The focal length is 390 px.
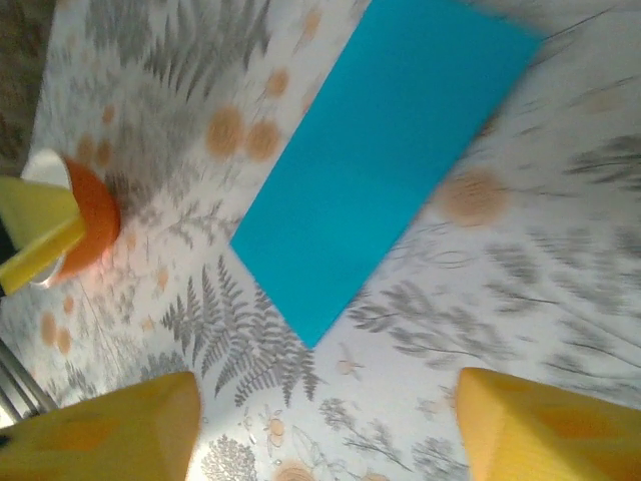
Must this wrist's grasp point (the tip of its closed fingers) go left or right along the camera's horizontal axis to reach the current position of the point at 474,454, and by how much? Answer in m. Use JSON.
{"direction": "right", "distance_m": 0.031}

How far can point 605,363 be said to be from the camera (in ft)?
0.517

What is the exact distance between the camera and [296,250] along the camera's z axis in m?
0.247

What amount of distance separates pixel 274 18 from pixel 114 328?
0.300 metres

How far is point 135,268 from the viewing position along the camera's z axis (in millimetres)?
347

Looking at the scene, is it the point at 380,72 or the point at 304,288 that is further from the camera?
the point at 304,288

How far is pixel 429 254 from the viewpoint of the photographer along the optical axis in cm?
20.1

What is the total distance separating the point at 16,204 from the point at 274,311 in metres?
0.148

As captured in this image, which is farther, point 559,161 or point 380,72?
point 380,72

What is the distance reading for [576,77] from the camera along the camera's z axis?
0.168 m

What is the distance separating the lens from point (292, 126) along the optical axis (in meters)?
0.256

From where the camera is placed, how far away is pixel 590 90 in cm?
16.5

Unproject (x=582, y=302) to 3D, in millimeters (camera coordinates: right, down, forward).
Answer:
(109, 26, 163)

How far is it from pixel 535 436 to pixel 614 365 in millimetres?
129

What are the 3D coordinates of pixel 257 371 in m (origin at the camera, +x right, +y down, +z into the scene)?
(-0.044, 0.087, 0.261)

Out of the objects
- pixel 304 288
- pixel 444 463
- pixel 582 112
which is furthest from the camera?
pixel 304 288

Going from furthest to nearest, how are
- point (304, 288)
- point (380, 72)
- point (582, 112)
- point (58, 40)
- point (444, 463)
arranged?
point (58, 40)
point (304, 288)
point (380, 72)
point (444, 463)
point (582, 112)

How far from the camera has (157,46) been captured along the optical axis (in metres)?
0.347

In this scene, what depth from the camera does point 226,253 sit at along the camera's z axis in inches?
11.15

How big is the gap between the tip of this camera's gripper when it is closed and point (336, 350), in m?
0.138

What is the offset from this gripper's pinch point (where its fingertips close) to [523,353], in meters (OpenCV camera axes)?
(0.089, 0.015, 0.081)

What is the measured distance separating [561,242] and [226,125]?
9.06 inches

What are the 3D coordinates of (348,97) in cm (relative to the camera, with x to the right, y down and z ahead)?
(1.5, -8.5, 23.2)

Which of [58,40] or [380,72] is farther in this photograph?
[58,40]

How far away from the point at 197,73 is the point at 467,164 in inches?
9.13

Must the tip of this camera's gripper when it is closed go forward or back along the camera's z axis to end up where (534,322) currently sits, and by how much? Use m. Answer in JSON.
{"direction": "forward", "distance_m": 0.079}

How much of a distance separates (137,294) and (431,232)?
0.266 metres
